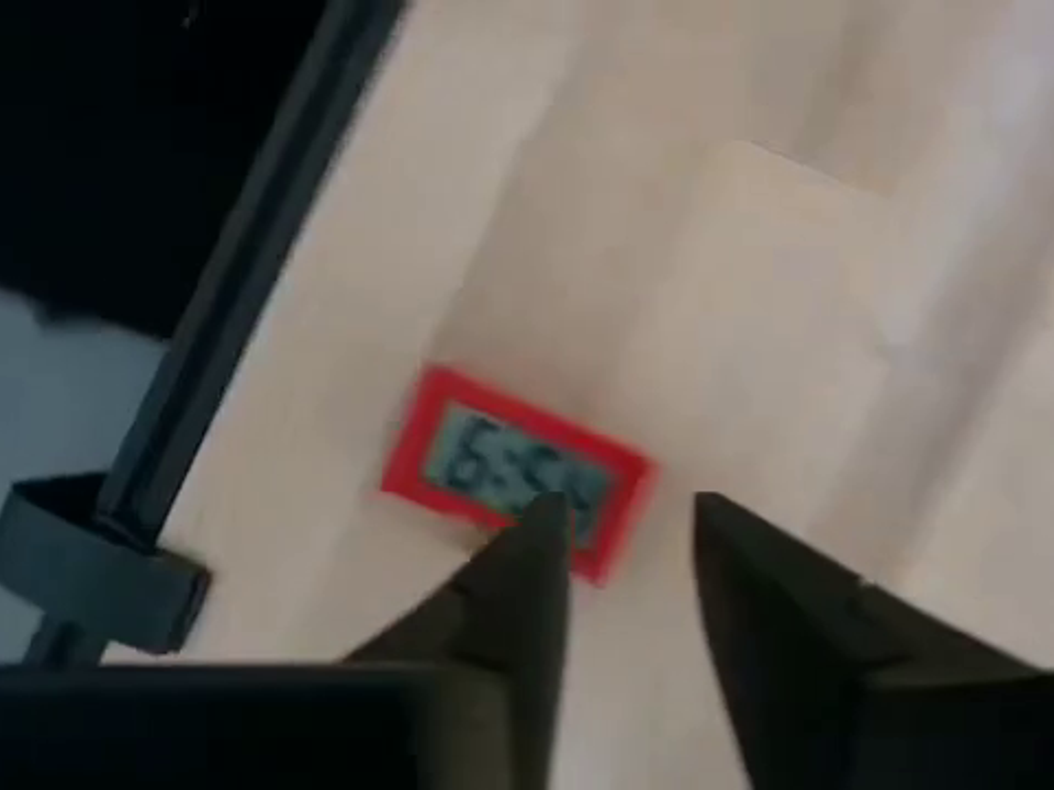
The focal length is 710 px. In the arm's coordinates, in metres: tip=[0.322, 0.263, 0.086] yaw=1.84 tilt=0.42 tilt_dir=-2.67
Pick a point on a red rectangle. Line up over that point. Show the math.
Red rectangle: pixel (514, 477)
Where the gripper would land: (628, 487)
Offset right in the picture ≈ -0.027 m
Offset up in the picture ≈ 0.002 m
Picture right, in the arm's axes = (cos(yaw), sin(yaw)) = (cos(1.84), sin(1.84)) = (-0.266, 0.964)
Picture up, in the arm's axes = (-sin(yaw), cos(yaw)) = (-0.964, -0.266)
Move = offset right * picture right + offset up * picture up = -0.027 * (-0.266, 0.964) + 0.002 * (-0.964, -0.266) = (0.005, -0.027) m
New position = tip + move = (0.322, 0.263) + (0.005, -0.027) = (0.327, 0.236) m
Length of the move = sqrt(0.005^2 + (-0.027)^2) = 0.027 m
Already lined up (within 0.02 m)? 0.027 >= 0.02, so no
